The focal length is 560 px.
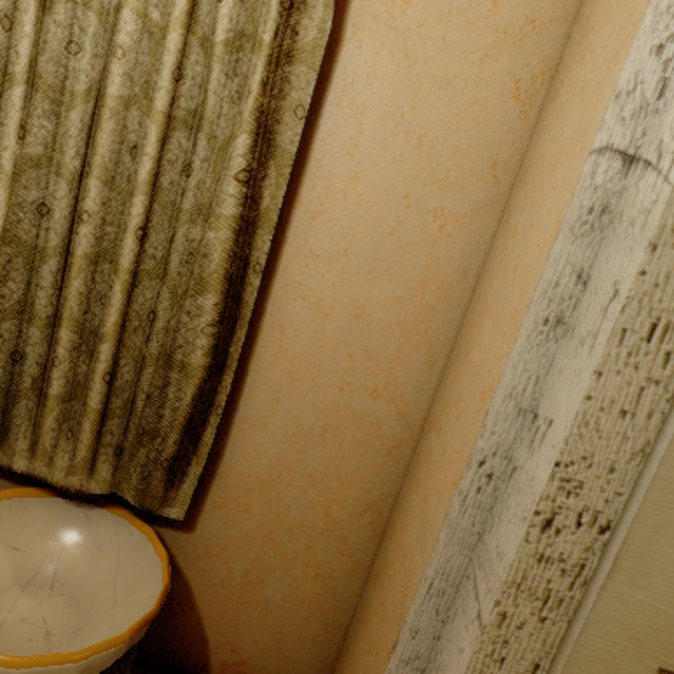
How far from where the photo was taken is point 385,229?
165 centimetres

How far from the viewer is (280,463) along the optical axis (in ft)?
5.90

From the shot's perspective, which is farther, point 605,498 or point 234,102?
point 234,102

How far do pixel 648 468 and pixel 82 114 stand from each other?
5.22 ft

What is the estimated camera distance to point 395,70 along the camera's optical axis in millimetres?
1562

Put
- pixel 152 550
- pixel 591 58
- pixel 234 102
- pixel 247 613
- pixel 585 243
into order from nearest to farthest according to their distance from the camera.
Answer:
1. pixel 585 243
2. pixel 591 58
3. pixel 234 102
4. pixel 152 550
5. pixel 247 613

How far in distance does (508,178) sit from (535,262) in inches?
17.8

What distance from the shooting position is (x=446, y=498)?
1.37 m

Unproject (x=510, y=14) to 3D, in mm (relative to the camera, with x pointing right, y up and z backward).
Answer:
(464, 872, -1536)

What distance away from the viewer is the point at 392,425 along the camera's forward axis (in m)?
1.77

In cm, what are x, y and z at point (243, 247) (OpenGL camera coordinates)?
(-26, 25, -153)

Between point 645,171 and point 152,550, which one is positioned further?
point 152,550

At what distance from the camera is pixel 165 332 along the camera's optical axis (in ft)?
5.15

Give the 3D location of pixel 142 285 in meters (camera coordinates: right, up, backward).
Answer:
(-0.57, 0.15, -1.59)

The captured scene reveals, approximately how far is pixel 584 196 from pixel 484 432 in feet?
1.49

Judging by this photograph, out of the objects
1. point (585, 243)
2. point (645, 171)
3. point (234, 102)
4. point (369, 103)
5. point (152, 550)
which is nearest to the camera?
point (645, 171)

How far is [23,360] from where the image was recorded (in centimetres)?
166

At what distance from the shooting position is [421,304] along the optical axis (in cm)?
170

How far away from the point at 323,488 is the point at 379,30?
1.37 m

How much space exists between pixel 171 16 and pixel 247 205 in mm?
526

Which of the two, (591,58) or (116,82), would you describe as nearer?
(591,58)

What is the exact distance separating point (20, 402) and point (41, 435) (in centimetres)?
13

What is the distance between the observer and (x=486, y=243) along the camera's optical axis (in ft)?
5.45
